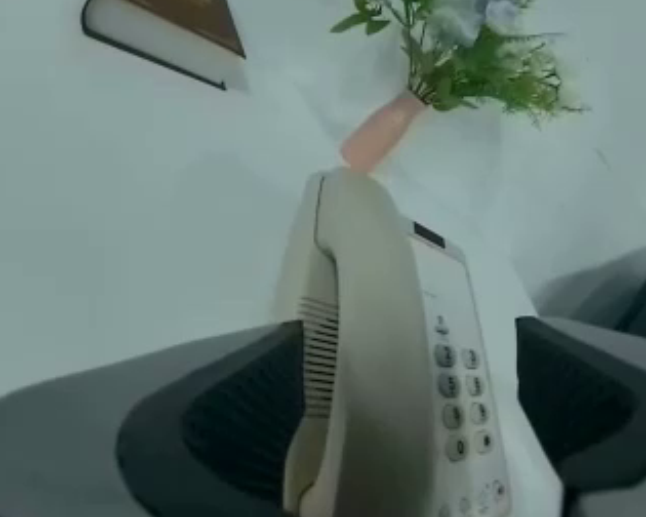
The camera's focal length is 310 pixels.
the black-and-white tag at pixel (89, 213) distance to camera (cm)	not in this picture
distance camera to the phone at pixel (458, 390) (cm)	19
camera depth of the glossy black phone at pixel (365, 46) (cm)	glossy black phone not found
